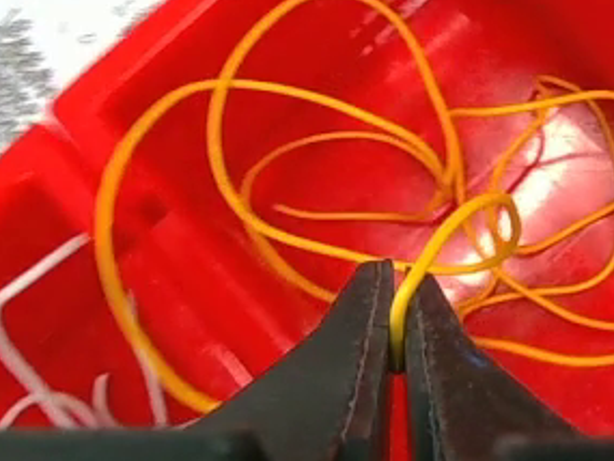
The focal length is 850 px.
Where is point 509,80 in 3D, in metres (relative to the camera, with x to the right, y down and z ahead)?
(0.059, -0.044, 0.241)

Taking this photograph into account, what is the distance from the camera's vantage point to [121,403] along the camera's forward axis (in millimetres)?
264

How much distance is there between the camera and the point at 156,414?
25.8cm

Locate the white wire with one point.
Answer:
(9, 354)

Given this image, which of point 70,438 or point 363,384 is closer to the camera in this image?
point 70,438

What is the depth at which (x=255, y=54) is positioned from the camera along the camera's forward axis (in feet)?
0.666

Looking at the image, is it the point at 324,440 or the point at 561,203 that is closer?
the point at 324,440

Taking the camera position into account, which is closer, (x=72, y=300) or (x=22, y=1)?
(x=72, y=300)

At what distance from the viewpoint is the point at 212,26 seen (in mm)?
187

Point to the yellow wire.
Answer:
[468,225]

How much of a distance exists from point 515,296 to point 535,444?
0.207 m

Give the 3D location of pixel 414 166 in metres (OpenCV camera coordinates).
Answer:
(0.032, -0.019, 0.246)

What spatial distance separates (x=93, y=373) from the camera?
26.7 cm

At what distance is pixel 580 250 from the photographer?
232mm

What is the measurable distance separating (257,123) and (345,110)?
0.088 feet

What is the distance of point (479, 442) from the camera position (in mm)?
74

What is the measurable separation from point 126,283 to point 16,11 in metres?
0.145

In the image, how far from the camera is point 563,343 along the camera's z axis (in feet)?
0.758
